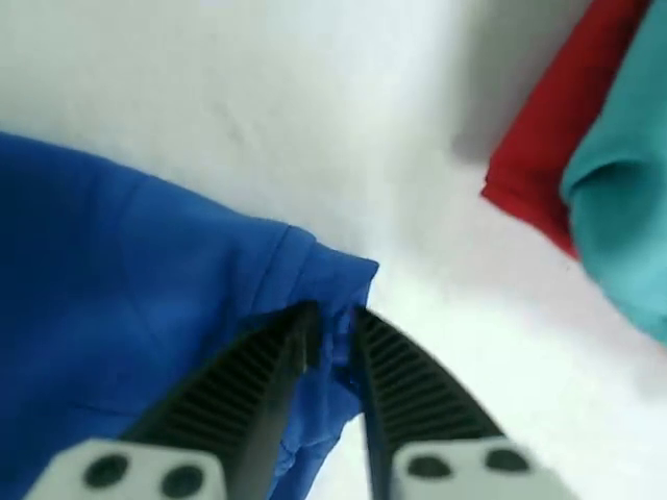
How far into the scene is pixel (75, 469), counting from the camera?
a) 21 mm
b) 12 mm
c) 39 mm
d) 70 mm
d)
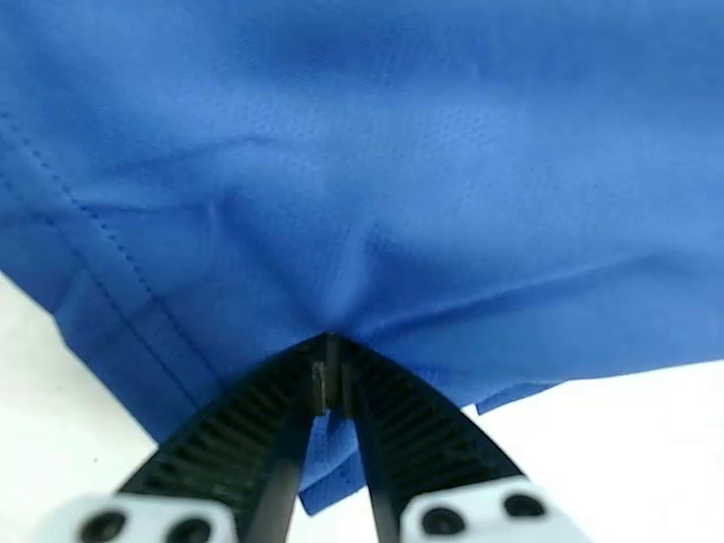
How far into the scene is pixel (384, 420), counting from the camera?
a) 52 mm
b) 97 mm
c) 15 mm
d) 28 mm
b)
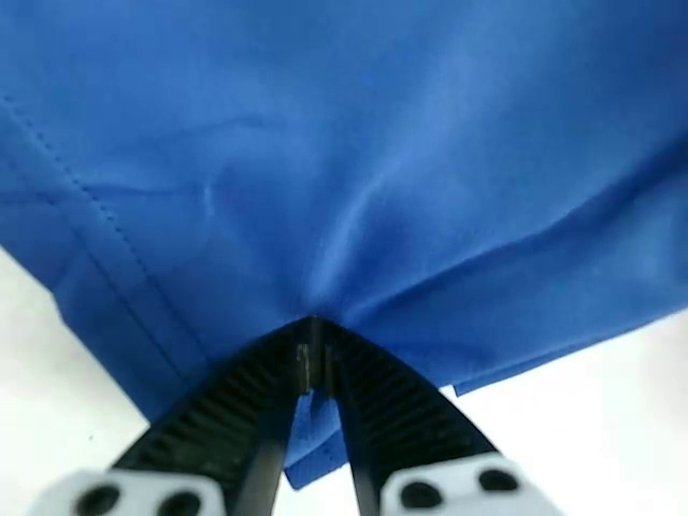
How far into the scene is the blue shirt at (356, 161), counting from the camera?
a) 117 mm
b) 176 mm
a)
